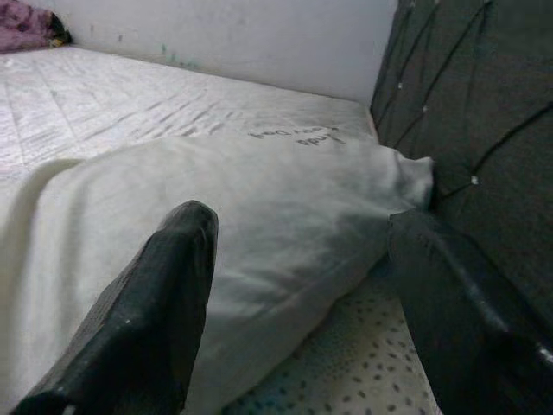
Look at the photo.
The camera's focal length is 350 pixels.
The distance between the camera and the surface at (405, 14) comes out to 99.9 centimeters.
The surface at (80, 211) has a depth from the camera of 27.3 centimeters.
Relative to the camera, the surface at (252, 250) sits at a depth of 28.3 centimeters.
Out of the surface at (388, 97) and the surface at (23, 22), the one further from the camera is the surface at (23, 22).
The depth of the surface at (347, 241) is 35.6 centimeters.
